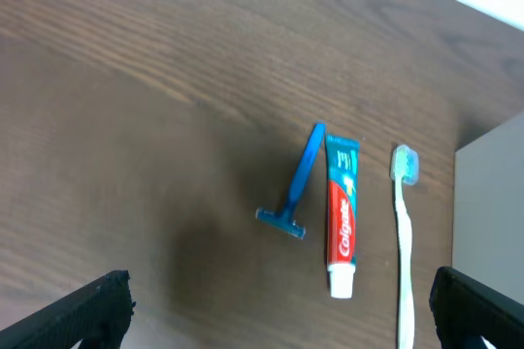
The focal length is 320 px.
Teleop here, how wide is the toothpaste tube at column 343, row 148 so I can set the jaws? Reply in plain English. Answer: The toothpaste tube at column 343, row 148 has a width of 23 millimetres.
